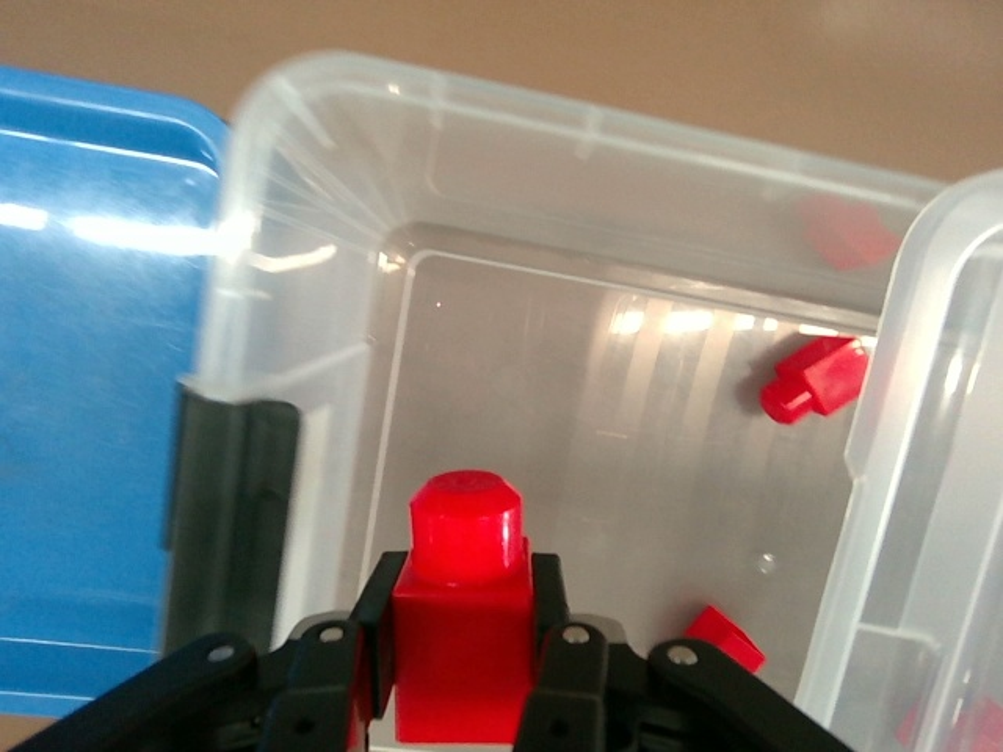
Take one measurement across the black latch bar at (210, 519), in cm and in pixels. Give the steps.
True size ≈ 3.3 cm
Edges: (168, 515), (286, 528)
Apparent size = √((286 − 168)² + (528 − 515)²) = 119 px
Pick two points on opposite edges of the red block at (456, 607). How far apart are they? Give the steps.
True size ≈ 3.1 cm
Edges: (392, 609), (533, 605)
Apparent size = √((533 − 392)² + (609 − 605)²) = 141 px
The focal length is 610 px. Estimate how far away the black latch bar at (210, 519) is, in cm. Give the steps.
Distance = focal length × true size / apparent size = 610 × 3.3 / 119 = 16.9 cm
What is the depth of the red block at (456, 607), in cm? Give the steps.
Distance = focal length × true size / apparent size = 610 × 3.1 / 141 = 13.4 cm
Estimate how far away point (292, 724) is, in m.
0.087
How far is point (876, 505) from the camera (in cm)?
19.4
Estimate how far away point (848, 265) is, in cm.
28.7
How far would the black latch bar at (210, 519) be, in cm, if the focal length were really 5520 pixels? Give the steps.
Distance = focal length × true size / apparent size = 5520 × 3.3 / 119 = 153.1 cm
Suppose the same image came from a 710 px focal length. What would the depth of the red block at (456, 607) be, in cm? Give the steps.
Distance = focal length × true size / apparent size = 710 × 3.1 / 141 = 15.6 cm
